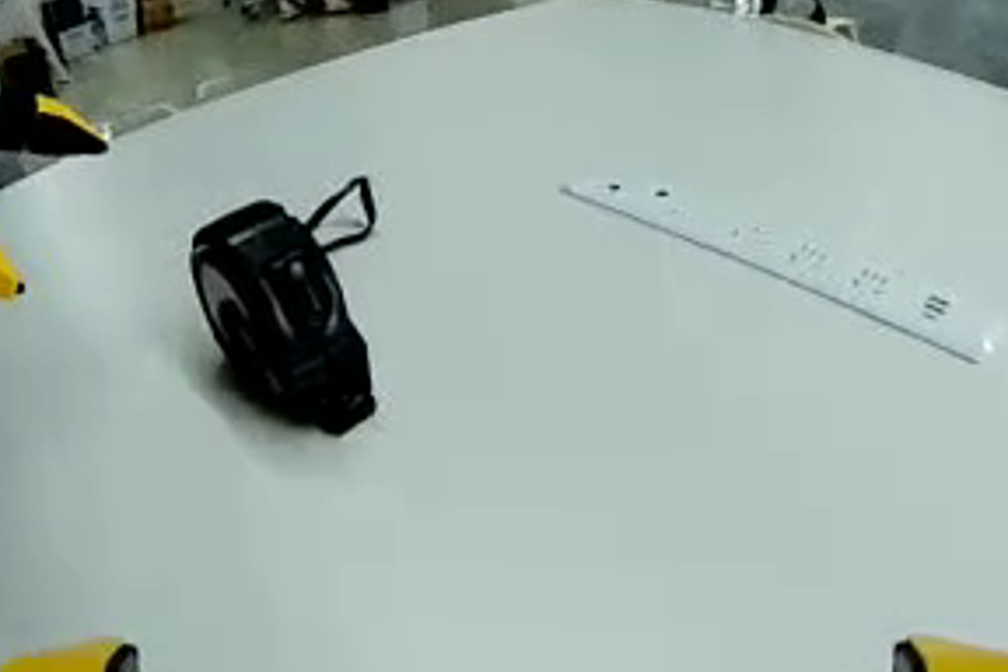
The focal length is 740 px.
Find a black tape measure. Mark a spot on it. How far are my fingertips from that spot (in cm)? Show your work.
Where the fingertips would meet: at (542, 642), depth ≈ 12.5 cm
Black tape measure: at (264, 271), depth ≈ 29.4 cm
Ahead = object depth - fingertip depth = 29.4 - 12.5 = 16.9 cm
Right of the fingertips ≈ -11.0 cm
Down from the fingertips ≈ -7.5 cm
Straight-line distance = √(ahead² + right² + down²) = √(16.9² + (-11.0)² + (-7.5)²) = 21.5 cm
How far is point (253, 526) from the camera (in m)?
0.27
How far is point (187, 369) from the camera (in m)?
0.36
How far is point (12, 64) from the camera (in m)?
3.25
